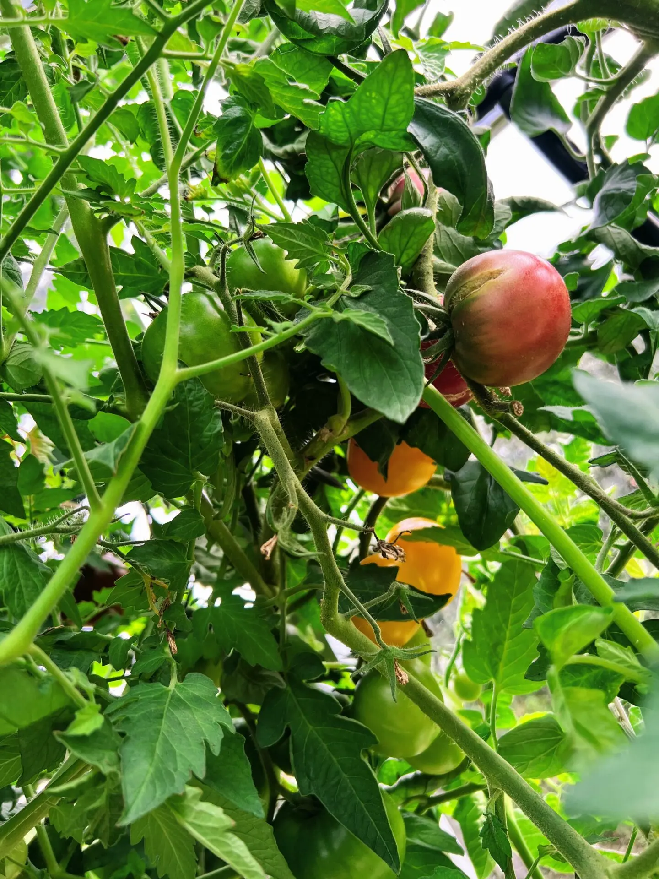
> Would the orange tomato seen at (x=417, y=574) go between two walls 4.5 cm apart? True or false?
False.
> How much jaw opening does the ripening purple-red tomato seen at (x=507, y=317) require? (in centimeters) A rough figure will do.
6 cm.
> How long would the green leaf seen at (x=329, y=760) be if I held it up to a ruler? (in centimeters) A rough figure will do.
10 cm.
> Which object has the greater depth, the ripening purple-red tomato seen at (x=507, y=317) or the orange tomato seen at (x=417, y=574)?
The orange tomato.
